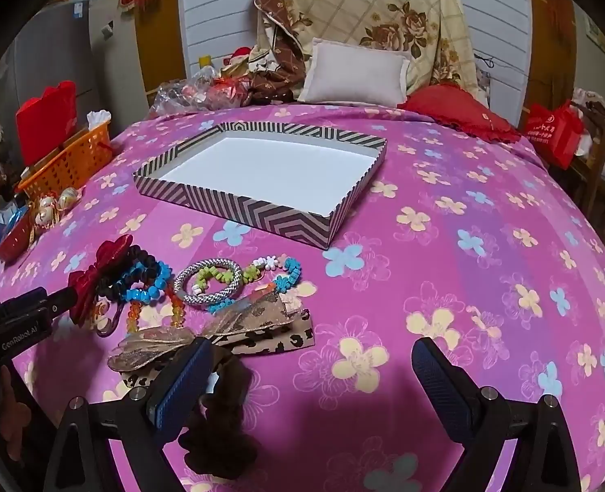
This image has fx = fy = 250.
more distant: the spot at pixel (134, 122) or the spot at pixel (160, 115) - the spot at pixel (134, 122)
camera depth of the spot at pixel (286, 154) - 381 mm
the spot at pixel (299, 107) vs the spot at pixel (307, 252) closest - the spot at pixel (307, 252)
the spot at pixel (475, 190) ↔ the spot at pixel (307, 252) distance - 286 mm
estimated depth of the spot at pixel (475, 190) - 308 mm
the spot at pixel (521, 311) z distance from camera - 158 mm
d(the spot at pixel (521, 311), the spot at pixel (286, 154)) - 376 mm
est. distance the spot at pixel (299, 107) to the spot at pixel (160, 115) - 589 mm
